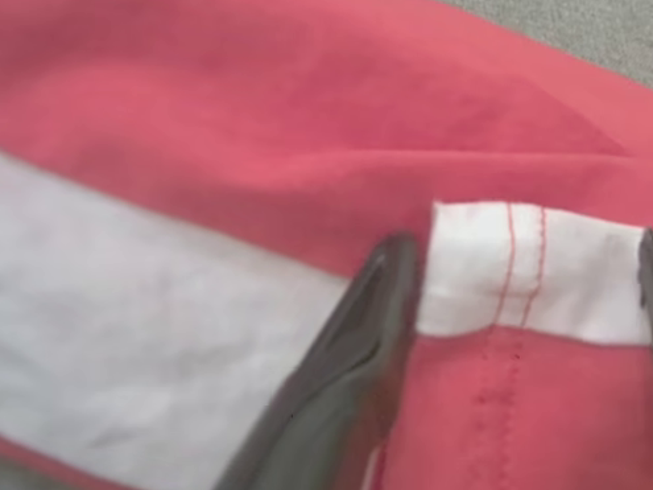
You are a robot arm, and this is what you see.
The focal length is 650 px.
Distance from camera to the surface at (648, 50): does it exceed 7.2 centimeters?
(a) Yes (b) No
a
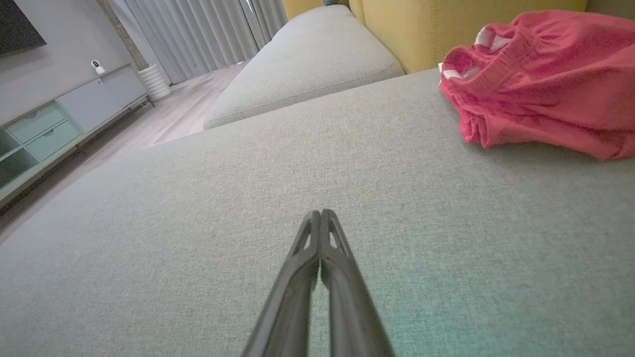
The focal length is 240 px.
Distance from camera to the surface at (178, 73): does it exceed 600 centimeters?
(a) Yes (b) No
b
